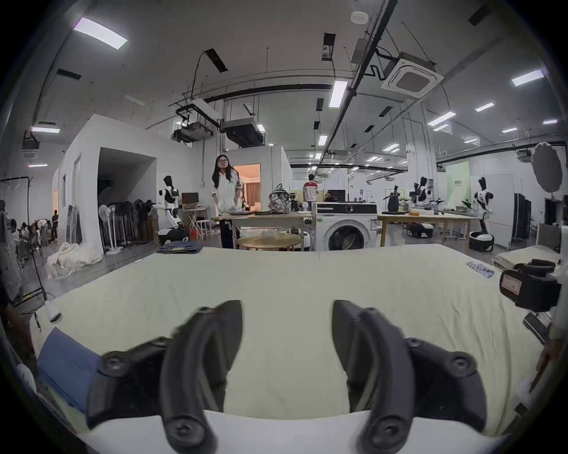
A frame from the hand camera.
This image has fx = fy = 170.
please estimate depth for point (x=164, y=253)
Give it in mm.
856 mm

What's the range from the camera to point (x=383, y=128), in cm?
600.4 cm

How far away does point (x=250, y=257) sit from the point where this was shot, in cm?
90.9 cm

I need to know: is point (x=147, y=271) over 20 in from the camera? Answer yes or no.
yes

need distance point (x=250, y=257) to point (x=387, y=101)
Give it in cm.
820.9 cm

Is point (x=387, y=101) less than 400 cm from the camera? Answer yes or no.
no

